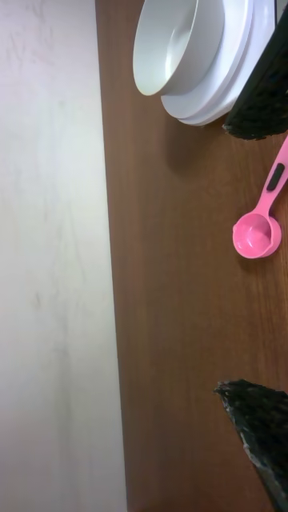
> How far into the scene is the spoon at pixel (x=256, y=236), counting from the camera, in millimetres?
Roughly 274mm.
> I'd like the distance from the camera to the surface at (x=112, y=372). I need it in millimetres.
613mm.
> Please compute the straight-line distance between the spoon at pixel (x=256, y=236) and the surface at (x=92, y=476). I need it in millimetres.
roughly 638mm
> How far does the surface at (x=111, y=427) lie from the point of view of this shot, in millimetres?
Maybe 600mm.
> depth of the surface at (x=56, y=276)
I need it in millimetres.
Estimated at 565mm.
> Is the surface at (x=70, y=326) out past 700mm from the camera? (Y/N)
N.
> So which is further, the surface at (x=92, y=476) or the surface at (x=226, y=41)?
the surface at (x=92, y=476)
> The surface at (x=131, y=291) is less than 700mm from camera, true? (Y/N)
Y.
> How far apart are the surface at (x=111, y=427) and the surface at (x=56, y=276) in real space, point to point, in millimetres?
About 375mm apart.
